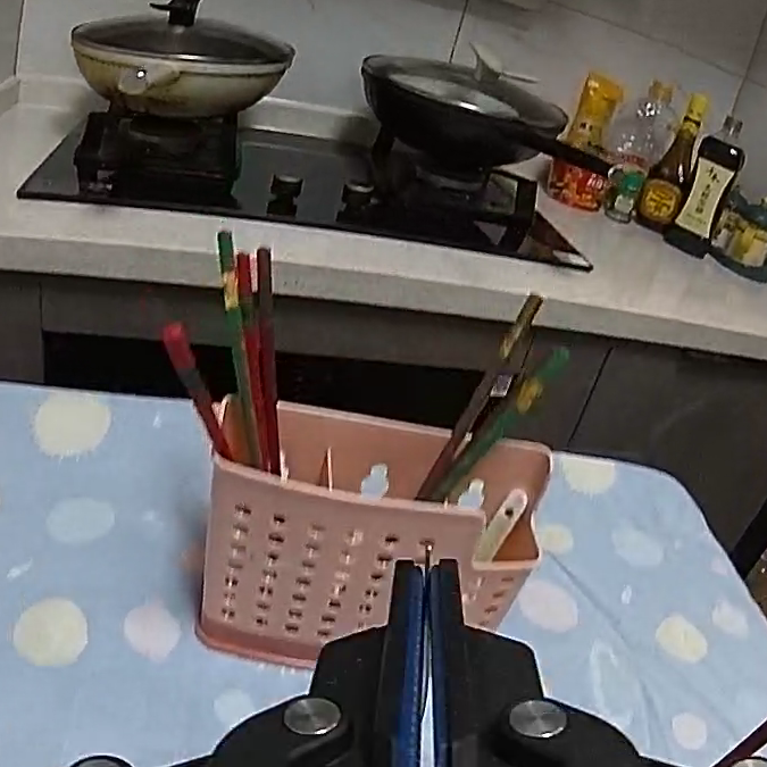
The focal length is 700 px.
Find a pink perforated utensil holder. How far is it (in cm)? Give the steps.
Pixel: (301, 559)
Edges: (208, 522), (532, 568)
Apparent size = sqrt((532 - 208)^2 + (568 - 522)^2) = 327 px
Physical size ≈ 17.5 cm
Depth = focal length * physical size / apparent size = 700 * 17.5 / 327 = 37.5 cm
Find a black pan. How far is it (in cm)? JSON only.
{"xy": [466, 117], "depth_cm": 88.1}
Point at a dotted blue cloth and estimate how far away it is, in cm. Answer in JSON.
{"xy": [24, 635], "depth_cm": 34.2}
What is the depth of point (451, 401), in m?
0.904
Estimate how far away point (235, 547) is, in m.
0.348
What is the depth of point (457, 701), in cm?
8.5
